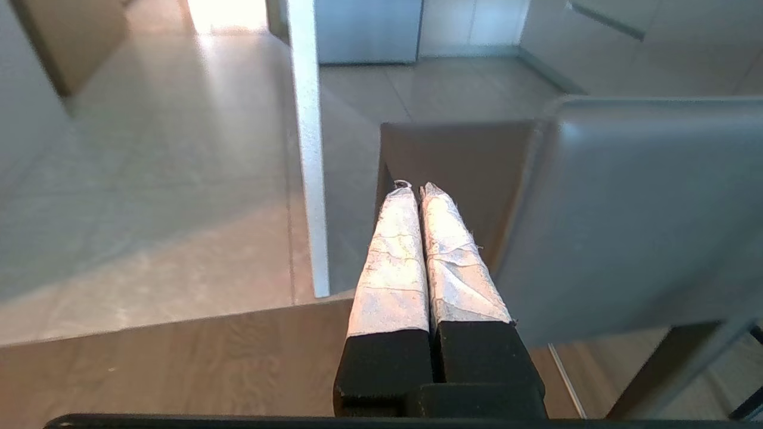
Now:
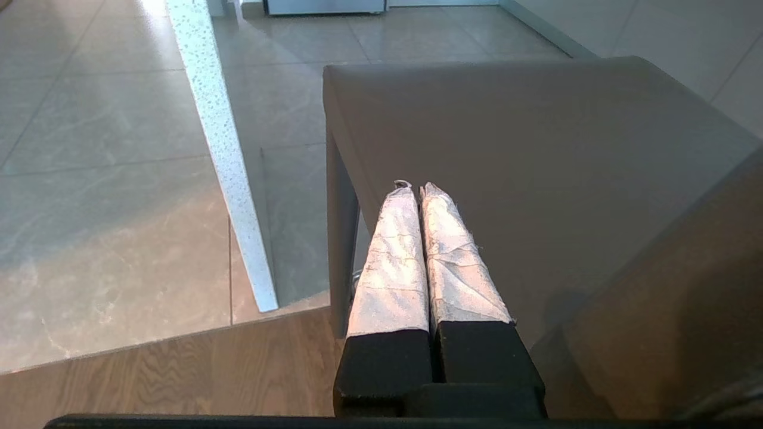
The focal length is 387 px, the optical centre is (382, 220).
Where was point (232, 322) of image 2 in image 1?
[294, 303]
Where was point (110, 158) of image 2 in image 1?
[195, 177]
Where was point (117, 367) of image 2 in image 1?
[210, 330]
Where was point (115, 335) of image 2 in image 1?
[207, 308]
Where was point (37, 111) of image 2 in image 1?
[137, 139]
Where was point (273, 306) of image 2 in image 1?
[326, 294]
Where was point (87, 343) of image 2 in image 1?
[188, 312]
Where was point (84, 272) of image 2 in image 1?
[181, 262]
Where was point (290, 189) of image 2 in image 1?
[337, 206]
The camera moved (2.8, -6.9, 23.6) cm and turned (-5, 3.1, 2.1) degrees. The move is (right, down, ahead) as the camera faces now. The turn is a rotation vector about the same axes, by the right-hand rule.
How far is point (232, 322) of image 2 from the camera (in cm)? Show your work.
Same point in image 1: (294, 303)
Lens distortion: small
Corrected for the turn = (294, 303) rotated by (5, -3.1, -2.1) degrees = (276, 273)
Disparity in y = 273 − 322 = -49 px
Pixels from centre = 273 − 220 = 53 px
Depth = (focal length × move down − pixels from centre × move ahead) / disparity = (387 × (-6.9) − 53 × 23.6) / (-49) = (-2670.3 − 1250.8) / (-49) = -3921.1 / (-49) = 80.0 cm
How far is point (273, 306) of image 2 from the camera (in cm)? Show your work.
Same point in image 1: (326, 294)
Lens distortion: small
Corrected for the turn = (326, 294) rotated by (5, -3.1, -2.1) degrees = (307, 262)
Disparity in y = 262 − 306 = -44 px
Pixels from centre = 262 − 220 = 42 px
Depth = (focal length × move down − pixels from centre × move ahead) / disparity = (387 × (-6.9) − 42 × 23.6) / (-44) = (-2670.3 − 991.2) / (-44) = -3661.5 / (-44) = 83.2 cm
